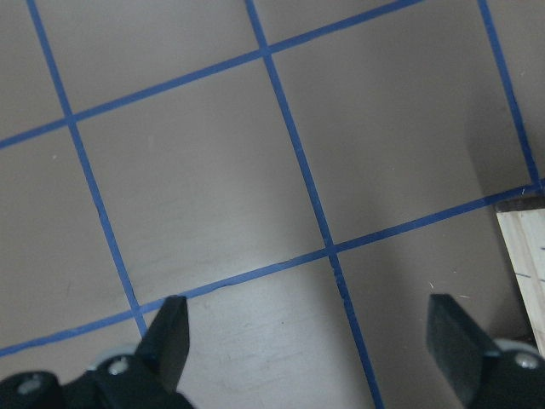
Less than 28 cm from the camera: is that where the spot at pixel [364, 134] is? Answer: no
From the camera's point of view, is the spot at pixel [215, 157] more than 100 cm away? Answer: no
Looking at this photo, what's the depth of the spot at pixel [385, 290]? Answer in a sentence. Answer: The spot at pixel [385, 290] is at a depth of 44.0 cm.
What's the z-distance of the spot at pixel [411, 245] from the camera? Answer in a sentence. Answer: The spot at pixel [411, 245] lies at roughly 44.0 cm from the camera.
